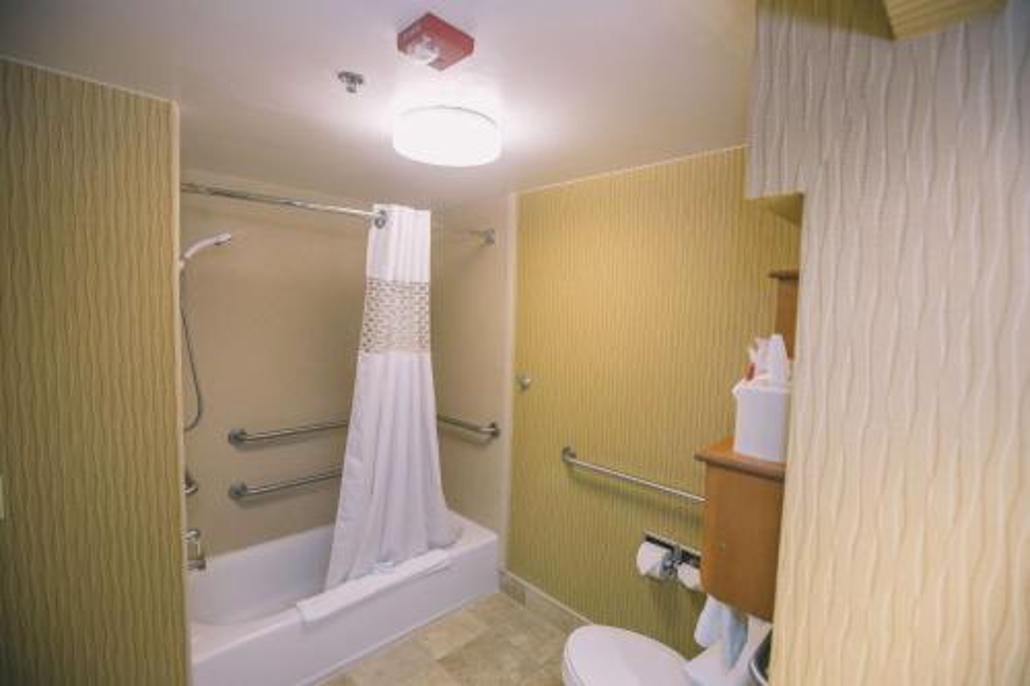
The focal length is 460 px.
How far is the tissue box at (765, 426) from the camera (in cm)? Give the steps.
Opposite edges: (761, 381), (761, 460)
Actual size ≈ 18.2 cm
Size in pixels = 460 - 381 = 79 px
Depth = focal length × actual size / size in pixels = 460 × 18.2 / 79 = 106.0 cm
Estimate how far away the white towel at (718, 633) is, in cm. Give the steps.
Opposite edges: (697, 617), (745, 643)
Actual size ≈ 14.5 cm
Size in pixels = √((745 - 697)² + (643 - 617)²) = 55 px
Depth = focal length × actual size / size in pixels = 460 × 14.5 / 55 = 121.3 cm
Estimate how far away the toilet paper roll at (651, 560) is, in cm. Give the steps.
Opposite edges: (651, 542), (651, 578)
Actual size ≈ 14.1 cm
Size in pixels = 578 - 542 = 36 px
Depth = focal length × actual size / size in pixels = 460 × 14.1 / 36 = 180.2 cm
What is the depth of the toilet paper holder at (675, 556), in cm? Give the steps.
Opposite edges: (642, 540), (700, 563)
Actual size ≈ 24.6 cm
Size in pixels = √((700 - 642)² + (563 - 540)²) = 62 px
Depth = focal length × actual size / size in pixels = 460 × 24.6 / 62 = 182.5 cm
